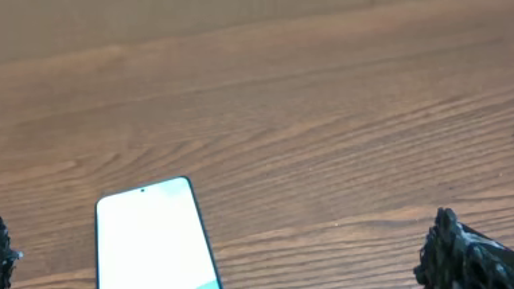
how much do i slide the jaws over and up or down so they're lined up on the phone
No need to be exact.
Answer: left by 40 mm, down by 155 mm
Would the gripper still be short of the phone after advancing 60 mm in the direction it points?
Answer: yes
